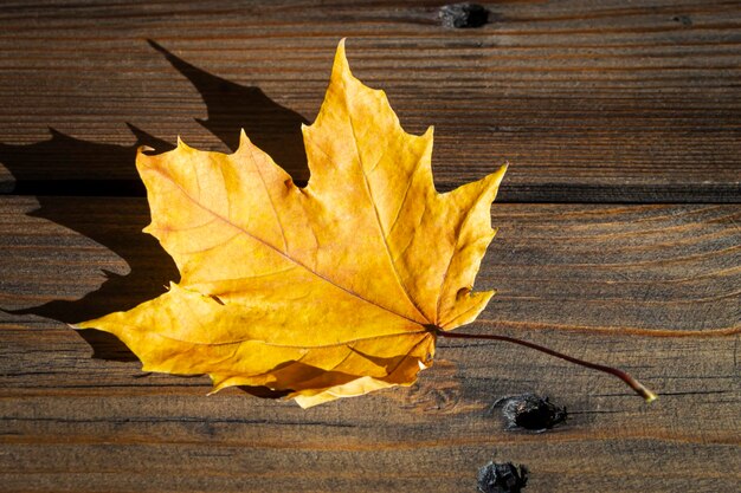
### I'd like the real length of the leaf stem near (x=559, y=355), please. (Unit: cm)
close to 6 centimetres

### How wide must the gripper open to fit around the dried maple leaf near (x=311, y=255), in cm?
Something like 12 centimetres.

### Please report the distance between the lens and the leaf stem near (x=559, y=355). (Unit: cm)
Around 33 centimetres.

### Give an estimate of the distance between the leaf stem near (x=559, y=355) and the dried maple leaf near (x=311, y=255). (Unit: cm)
8 centimetres or so.

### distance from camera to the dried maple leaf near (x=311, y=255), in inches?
I'd estimate 13 inches.

